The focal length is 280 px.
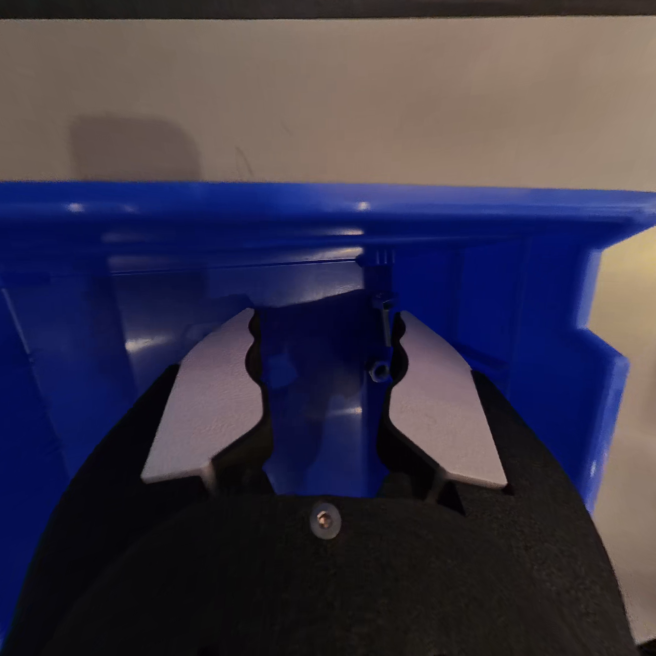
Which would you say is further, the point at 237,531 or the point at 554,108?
the point at 554,108

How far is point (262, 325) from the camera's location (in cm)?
14.8

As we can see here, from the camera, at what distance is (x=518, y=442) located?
68 millimetres

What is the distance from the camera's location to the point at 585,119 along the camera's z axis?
15.3 centimetres

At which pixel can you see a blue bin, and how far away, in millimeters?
[319, 213], 45 millimeters

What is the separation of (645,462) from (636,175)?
0.779 feet

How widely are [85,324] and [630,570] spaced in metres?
0.509

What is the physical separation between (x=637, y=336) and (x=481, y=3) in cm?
23.1

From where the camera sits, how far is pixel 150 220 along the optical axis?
0.140ft

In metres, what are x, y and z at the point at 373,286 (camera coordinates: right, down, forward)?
(0.026, -0.023, 0.154)

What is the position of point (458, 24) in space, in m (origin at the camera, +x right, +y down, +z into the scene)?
(0.062, -0.144, 0.131)

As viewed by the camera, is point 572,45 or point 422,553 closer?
point 422,553

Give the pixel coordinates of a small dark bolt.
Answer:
(385,326)

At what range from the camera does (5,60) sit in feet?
0.349

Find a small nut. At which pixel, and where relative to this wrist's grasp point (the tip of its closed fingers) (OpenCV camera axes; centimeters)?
(379, 372), offset (3.2, 3.5, 2.1)

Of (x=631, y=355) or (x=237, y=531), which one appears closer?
(x=237, y=531)

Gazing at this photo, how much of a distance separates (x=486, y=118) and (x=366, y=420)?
0.181 meters

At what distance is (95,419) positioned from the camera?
0.144m

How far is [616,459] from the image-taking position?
230mm

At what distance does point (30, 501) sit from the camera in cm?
12.4
